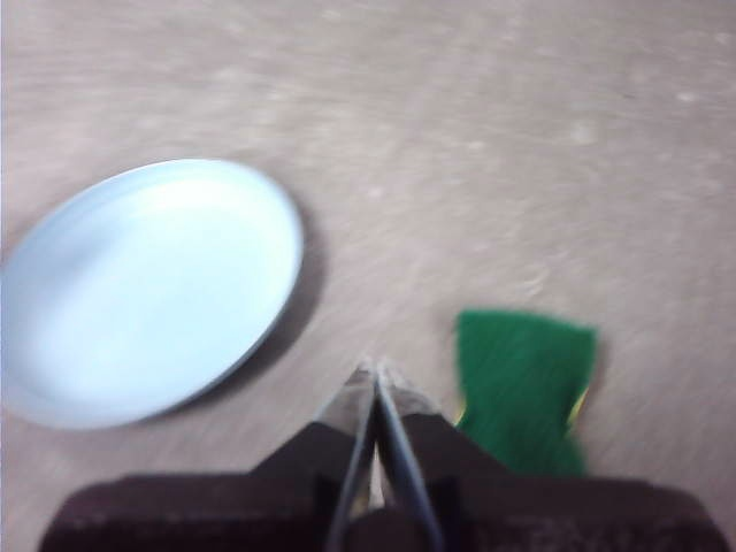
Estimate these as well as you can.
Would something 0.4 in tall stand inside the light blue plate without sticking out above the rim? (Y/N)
Y
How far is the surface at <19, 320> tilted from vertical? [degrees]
56°
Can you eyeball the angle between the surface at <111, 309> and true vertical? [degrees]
89°
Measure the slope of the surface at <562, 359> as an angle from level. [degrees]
28°
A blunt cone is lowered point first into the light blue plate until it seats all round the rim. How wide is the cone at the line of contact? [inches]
7.5 in
